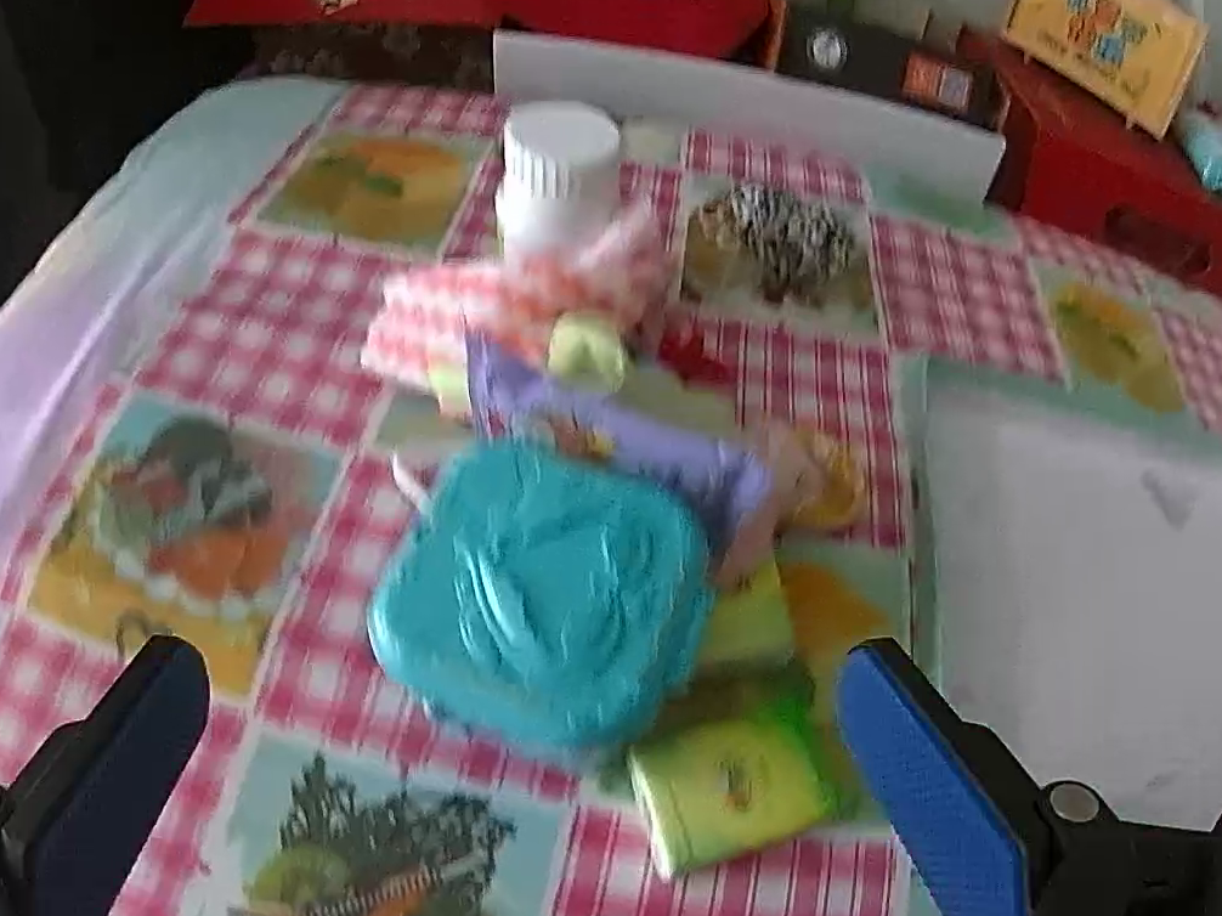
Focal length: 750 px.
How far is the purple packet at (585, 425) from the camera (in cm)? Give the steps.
Actual span: about 9.5 cm
Edges: (466, 363), (752, 512)
Span in the image = sqrt((752 - 466)^2 + (512 - 363)^2) = 322 px
Depth = focal length * actual span / span in the image = 750 * 9.5 / 322 = 22.1 cm
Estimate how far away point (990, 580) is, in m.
0.27
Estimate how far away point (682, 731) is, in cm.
24.7
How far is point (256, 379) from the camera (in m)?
0.34
